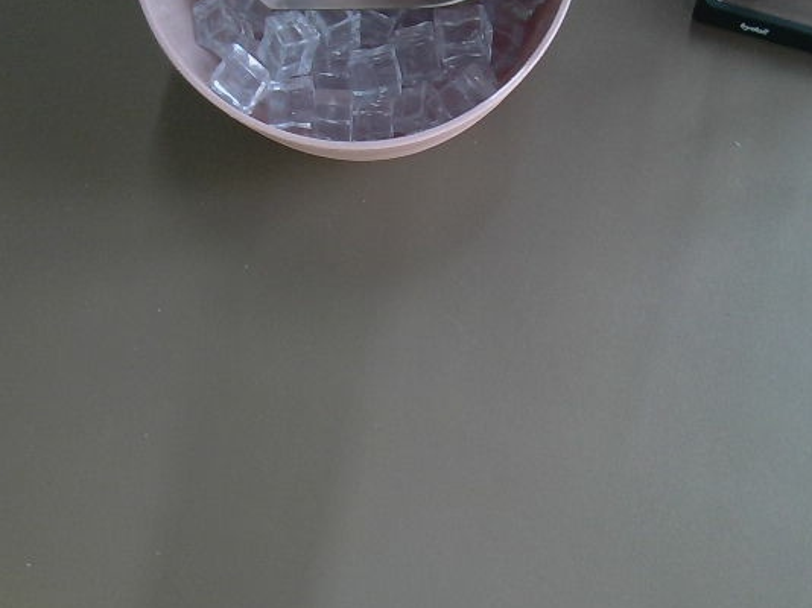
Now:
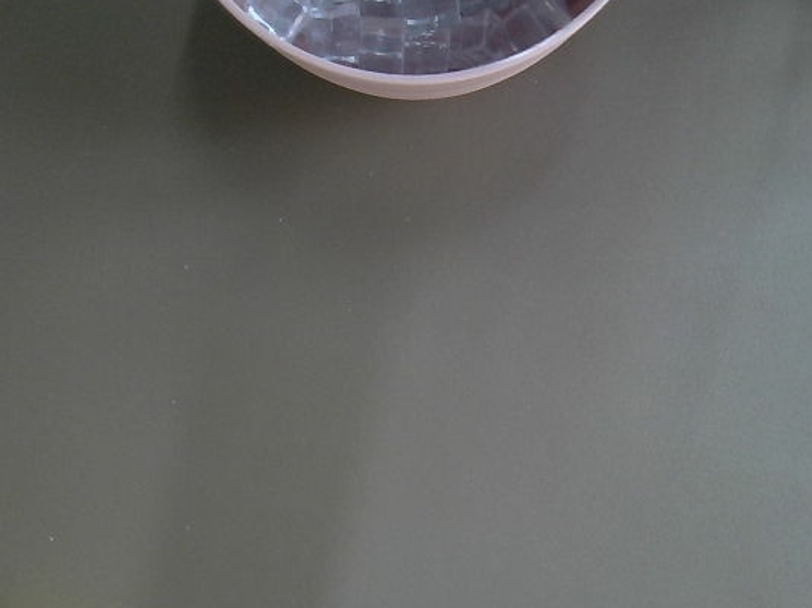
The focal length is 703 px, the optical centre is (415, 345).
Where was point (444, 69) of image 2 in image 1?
[390, 133]
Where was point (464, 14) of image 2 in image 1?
[405, 86]
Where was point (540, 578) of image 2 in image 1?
[486, 595]
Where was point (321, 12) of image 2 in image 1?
[279, 85]
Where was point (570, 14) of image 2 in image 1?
[496, 86]
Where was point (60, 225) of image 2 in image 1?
[42, 272]
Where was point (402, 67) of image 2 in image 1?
[350, 133]
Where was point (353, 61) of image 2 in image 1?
[308, 127]
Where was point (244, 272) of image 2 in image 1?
[211, 314]
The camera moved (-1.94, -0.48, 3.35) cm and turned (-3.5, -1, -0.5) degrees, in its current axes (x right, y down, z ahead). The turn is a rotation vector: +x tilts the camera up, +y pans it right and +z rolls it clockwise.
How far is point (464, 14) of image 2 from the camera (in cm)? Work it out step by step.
Match in image 1: (405, 86)
Lens distortion: small
With the camera's turn undone = (405, 86) rotated by (3.5, 1, 0.5) degrees = (420, 36)
Shift in x = 420 - 464 = -44 px
Pixels from centre = 420 - 415 = 5 px
Depth = (focal length * move right - pixels from centre * move ahead) / shift = (703 * (-1.94) - 5 * 3.35) / (-44) = (-1363.82 - 16.75) / (-44) = -1380.57 / (-44) = 31.4 cm
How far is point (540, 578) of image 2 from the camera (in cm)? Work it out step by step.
Match in image 1: (486, 595)
Lens distortion: small
With the camera's turn undone = (486, 595) rotated by (3.5, 1, 0.5) degrees = (495, 549)
Shift in x = 495 - 540 = -45 px
Pixels from centre = 495 - 415 = 80 px
Depth = (focal length * move right - pixels from centre * move ahead) / shift = (703 * (-1.94) - 80 * 3.35) / (-45) = (-1363.82 - 268) / (-45) = -1631.82 / (-45) = 36.3 cm
